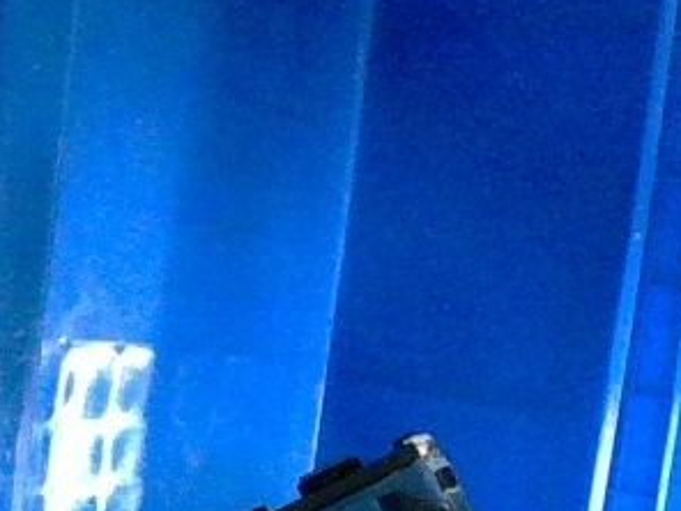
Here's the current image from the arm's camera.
additional distance the spot at pixel (330,249) beyond the spot at pixel (123,486)	10.2 centimeters.
distance camera to the spot at pixel (28,304)	15.5 centimeters.
d(the spot at pixel (28,304), the spot at pixel (433,463))	7.5 centimeters.
the spot at pixel (219,489) range from camera	42.3 centimeters.
distance between the spot at pixel (123,486) and the spot at pixel (330,249)	16.6 centimeters.
